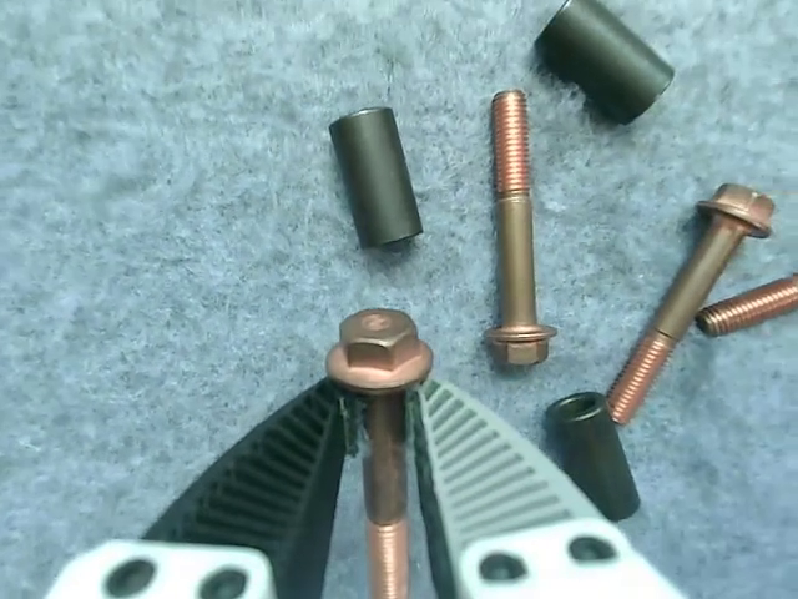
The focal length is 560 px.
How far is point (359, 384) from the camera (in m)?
0.109
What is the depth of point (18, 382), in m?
0.164
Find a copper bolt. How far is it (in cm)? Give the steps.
Location: (519, 342)
Opposite edges: (521, 92), (521, 363)
Size in pixels = 363 - 92 = 271 px
Physical size ~ 7.4 cm
Distance = focal length * physical size / size in pixels = 560 * 7.4 / 271 = 15.3 cm
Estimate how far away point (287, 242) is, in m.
0.162
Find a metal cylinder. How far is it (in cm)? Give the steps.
Location: (367, 142)
Opposite edges: (358, 112), (393, 240)
Size in pixels = sqrt((393 - 358)**2 + (240 - 112)**2) = 133 px
Physical size ~ 3.4 cm
Distance = focal length * physical size / size in pixels = 560 * 3.4 / 133 = 14.3 cm
